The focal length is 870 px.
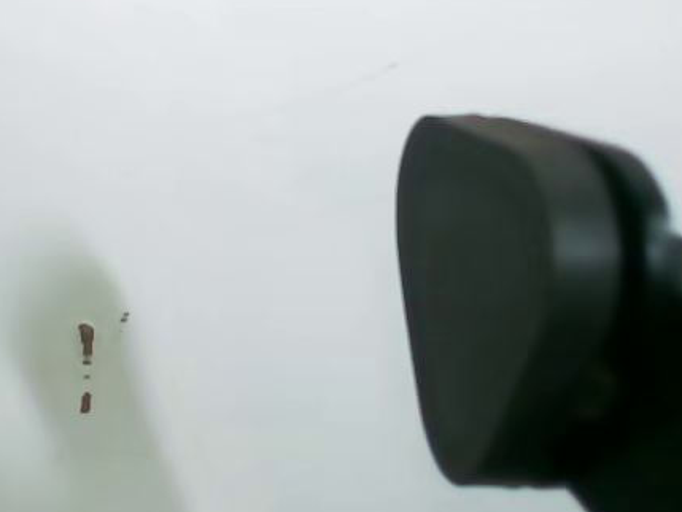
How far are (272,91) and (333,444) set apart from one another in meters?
0.112

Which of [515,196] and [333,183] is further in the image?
[333,183]

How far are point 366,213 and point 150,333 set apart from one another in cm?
7.0

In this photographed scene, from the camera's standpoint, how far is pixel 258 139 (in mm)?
264

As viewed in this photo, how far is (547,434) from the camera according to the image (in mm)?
85

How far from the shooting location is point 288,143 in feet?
0.865

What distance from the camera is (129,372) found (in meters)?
0.229

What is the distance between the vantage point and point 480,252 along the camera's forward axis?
0.088m

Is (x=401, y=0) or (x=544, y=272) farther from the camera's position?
(x=401, y=0)

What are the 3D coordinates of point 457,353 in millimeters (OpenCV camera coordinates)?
(11, 10, 93)

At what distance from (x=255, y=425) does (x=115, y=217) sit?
75 mm

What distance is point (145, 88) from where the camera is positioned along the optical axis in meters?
0.271

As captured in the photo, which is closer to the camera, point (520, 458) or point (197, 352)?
point (520, 458)

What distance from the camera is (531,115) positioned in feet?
0.887

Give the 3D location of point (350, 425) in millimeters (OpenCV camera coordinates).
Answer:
(1, 42, 225)

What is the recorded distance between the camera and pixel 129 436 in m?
0.221

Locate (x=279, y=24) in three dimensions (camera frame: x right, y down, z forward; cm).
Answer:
(-2.1, -7.6, 28.4)

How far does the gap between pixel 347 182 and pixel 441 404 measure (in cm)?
16.7

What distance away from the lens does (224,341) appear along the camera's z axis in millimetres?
234

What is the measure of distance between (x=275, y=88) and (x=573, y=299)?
0.678 ft

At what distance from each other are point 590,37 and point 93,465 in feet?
0.635
